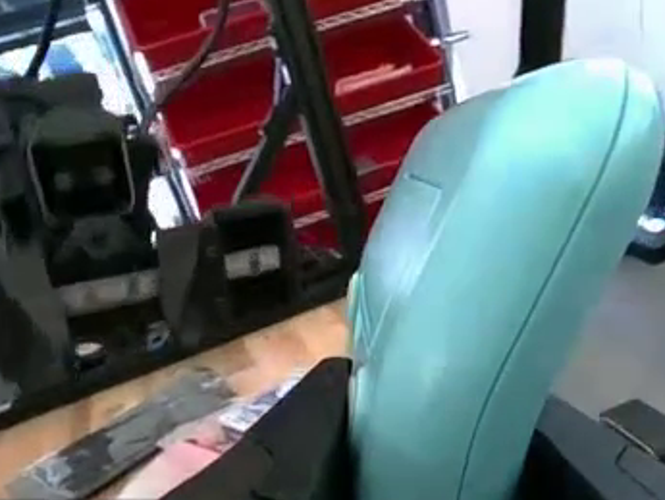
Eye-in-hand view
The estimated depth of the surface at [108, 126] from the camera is 12.6 in.
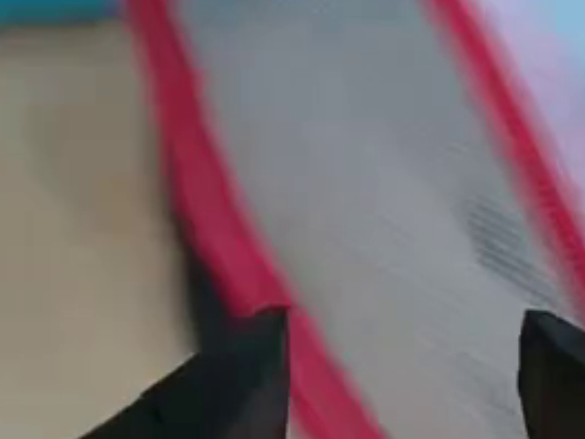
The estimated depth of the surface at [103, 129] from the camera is 7.9 in.
